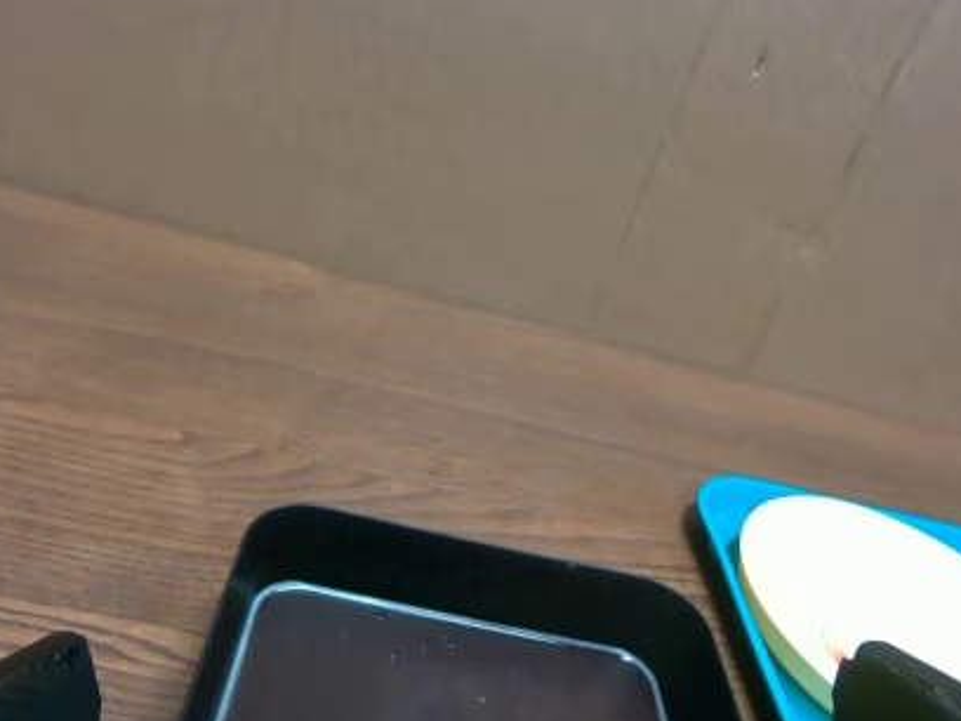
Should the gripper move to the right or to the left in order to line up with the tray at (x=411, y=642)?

left

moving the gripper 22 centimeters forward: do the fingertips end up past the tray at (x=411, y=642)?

yes

